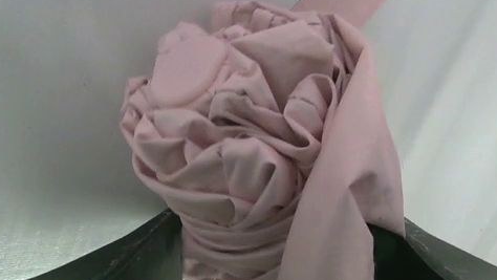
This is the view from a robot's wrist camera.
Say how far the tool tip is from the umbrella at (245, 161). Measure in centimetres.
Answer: 5.7cm in a straight line.
